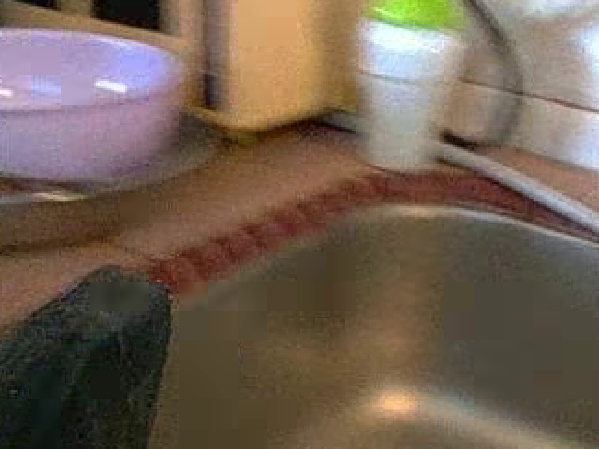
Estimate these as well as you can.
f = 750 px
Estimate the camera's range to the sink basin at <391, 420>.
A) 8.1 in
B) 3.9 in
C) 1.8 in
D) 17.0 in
D
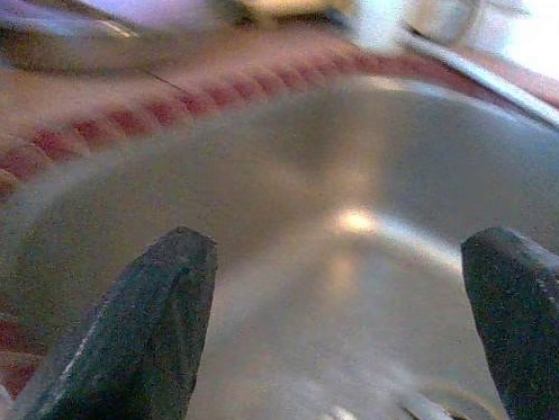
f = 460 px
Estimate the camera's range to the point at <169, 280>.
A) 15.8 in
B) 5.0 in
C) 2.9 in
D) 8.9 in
C
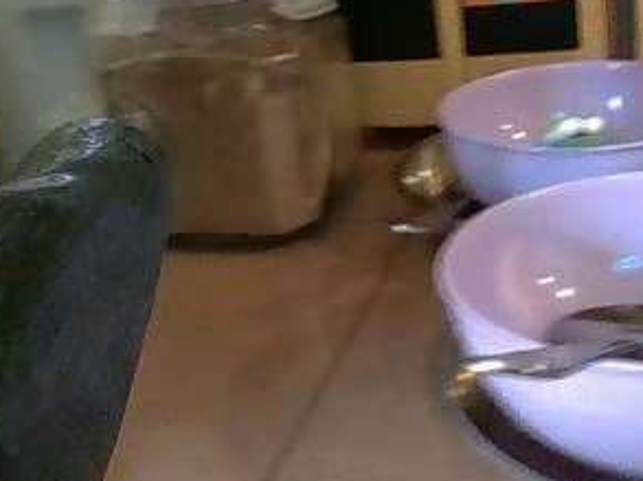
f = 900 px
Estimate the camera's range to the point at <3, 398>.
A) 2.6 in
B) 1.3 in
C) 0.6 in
A
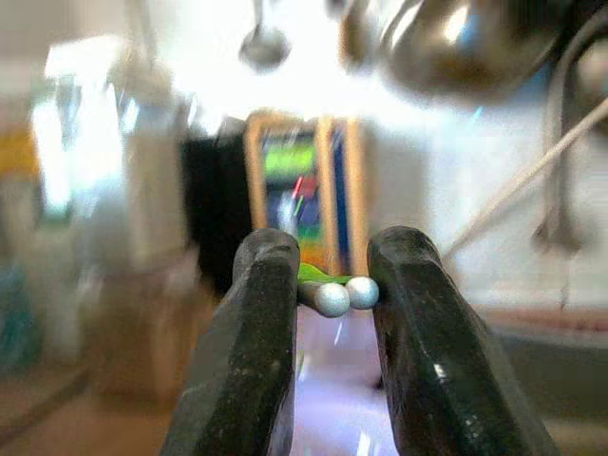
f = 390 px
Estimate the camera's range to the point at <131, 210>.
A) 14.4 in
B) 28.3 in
A
